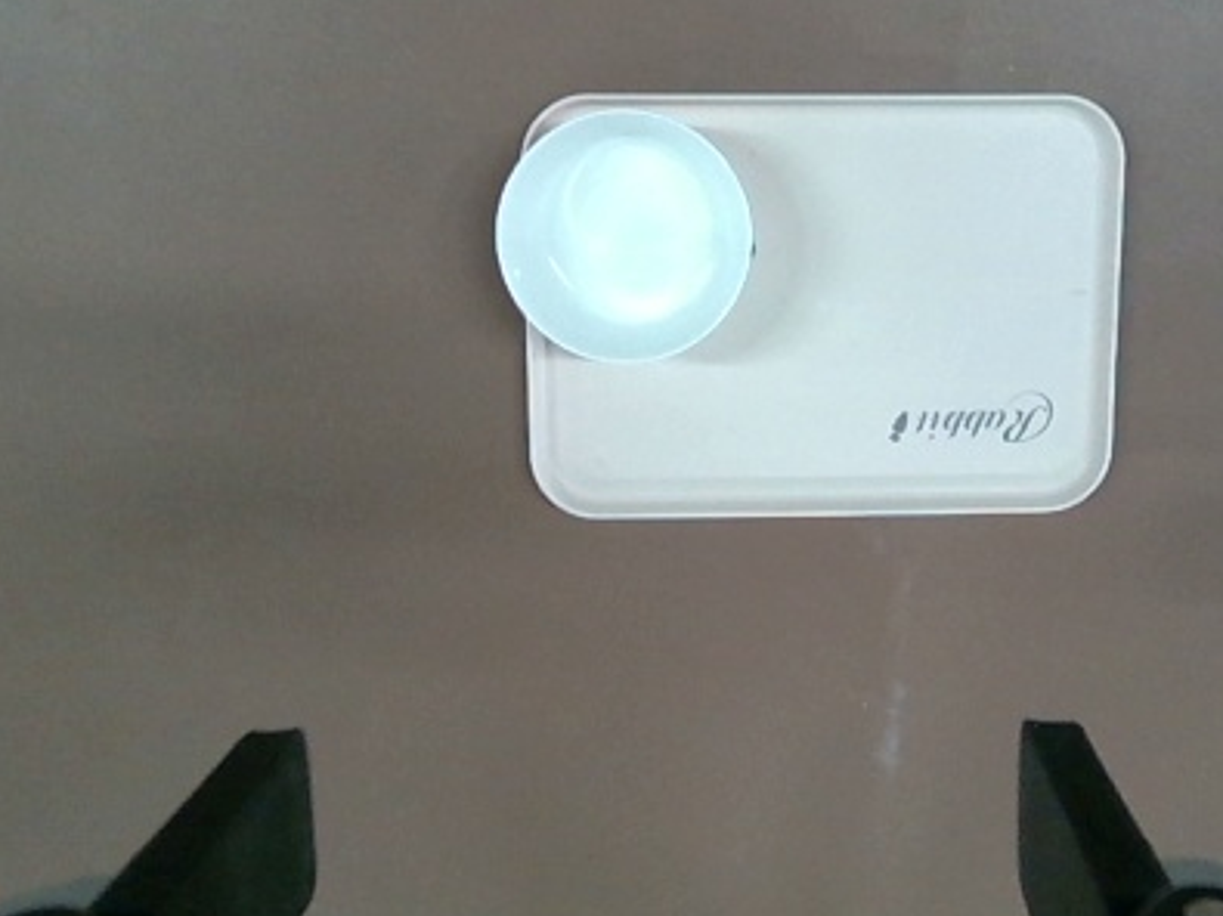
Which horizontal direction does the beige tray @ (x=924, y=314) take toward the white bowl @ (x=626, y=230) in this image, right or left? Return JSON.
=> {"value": "left"}
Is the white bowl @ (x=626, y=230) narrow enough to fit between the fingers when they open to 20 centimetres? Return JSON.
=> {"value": true}
